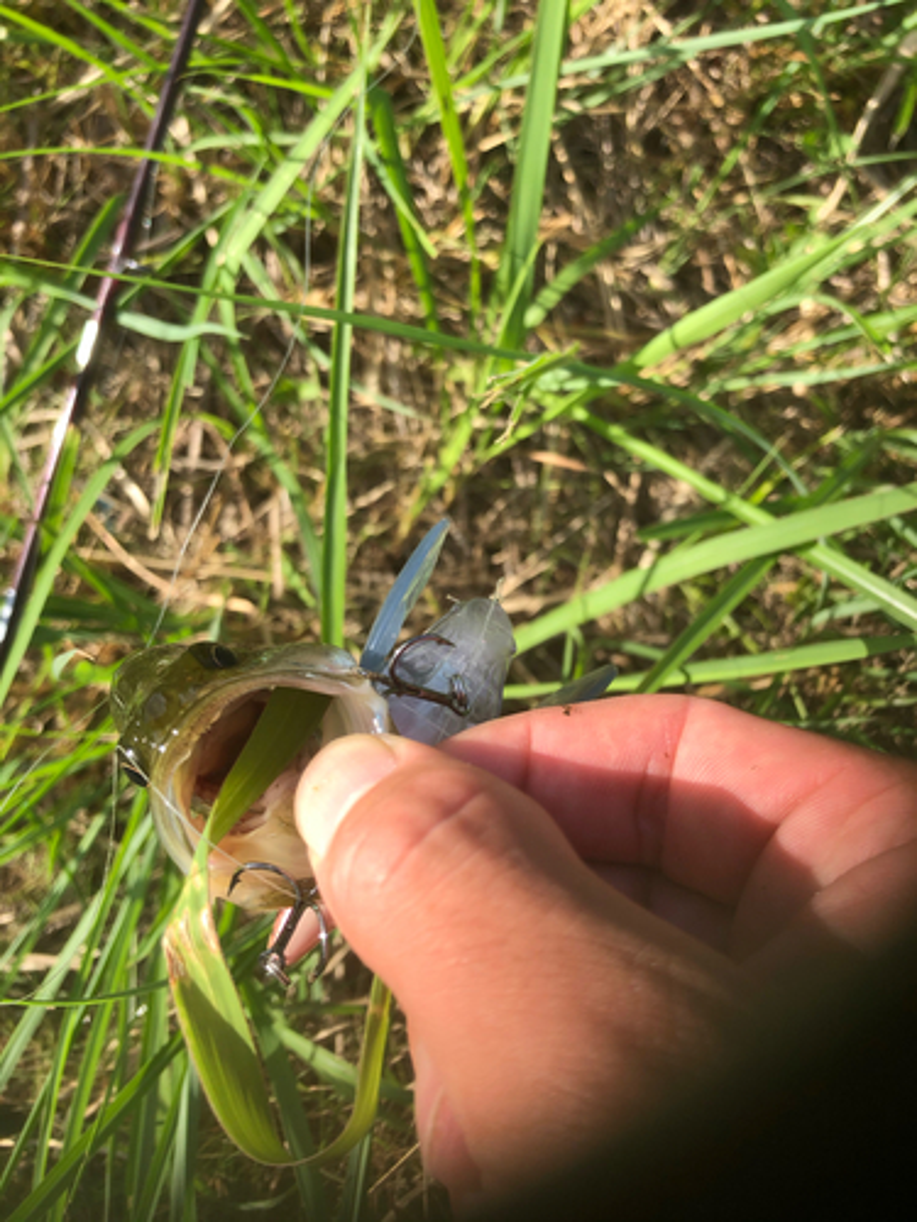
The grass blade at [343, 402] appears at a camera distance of 19.7 centimetres.
